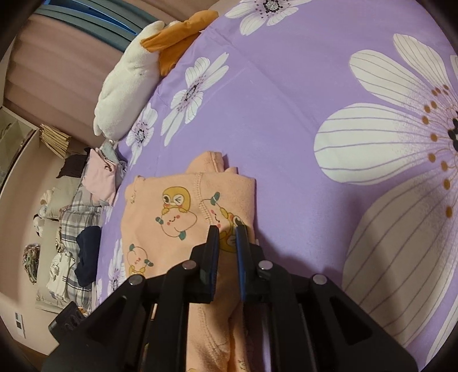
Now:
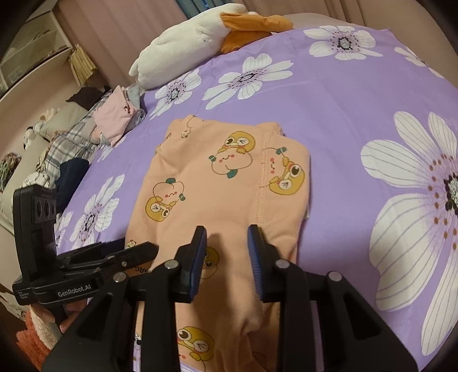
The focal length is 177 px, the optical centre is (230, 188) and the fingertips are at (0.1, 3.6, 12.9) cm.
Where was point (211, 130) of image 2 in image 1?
[149, 191]
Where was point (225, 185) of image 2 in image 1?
[182, 246]
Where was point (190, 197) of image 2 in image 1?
[156, 262]
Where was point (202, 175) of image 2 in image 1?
[157, 239]
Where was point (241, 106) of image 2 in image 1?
[188, 133]
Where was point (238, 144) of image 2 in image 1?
[176, 204]
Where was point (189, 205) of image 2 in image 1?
[159, 269]
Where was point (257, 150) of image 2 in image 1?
[195, 206]
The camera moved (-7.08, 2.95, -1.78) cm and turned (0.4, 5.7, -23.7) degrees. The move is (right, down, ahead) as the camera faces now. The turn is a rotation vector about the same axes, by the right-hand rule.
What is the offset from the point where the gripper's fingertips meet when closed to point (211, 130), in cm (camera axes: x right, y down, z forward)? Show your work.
Same point in image 1: (149, 191)
Lens distortion: small
With the camera's turn undone = (149, 191) rotated by (-0.4, -5.7, 23.7) degrees = (133, 154)
Shift in x = 133 − 211 = -78 px
Pixels from centre = 133 − 230 = -97 px
Depth = (focal length × move right − pixels from centre × move ahead) / shift = (177 × (-7.08) − (-97) × (-1.78)) / (-78) = (-1253.16 − 172.66) / (-78) = -1425.82 / (-78) = 18.3 cm
Right of the camera ≈ -1.9 cm
Down from the camera ≈ -6.2 cm
Offset = (right, down, depth) − fingertips = (-1.9, -6.2, 18.3) − (0.1, 3.6, 12.9) = (-2.0, -9.8, 5.4) cm
Is that point where the fingertips would close? no
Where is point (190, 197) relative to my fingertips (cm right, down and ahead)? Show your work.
Same point in image 1: (156, 262)
Lens distortion: too large to triangulate
Depth by eye ≈ 15.8 cm
Right of the camera = (x − centre x) × depth / focal length = (190 − 230) × 15.8 / 177 = -3.6 cm
Down from the camera = (y − centre y) × depth / focal length = (197 − 188) × 15.8 / 177 = 0.8 cm
Offset = (right, down, depth) − fingertips = (-3.6, 0.8, 15.8) − (0.1, 3.6, 12.9) = (-3.7, -2.8, 2.9) cm
Is that point where the fingertips would close? no
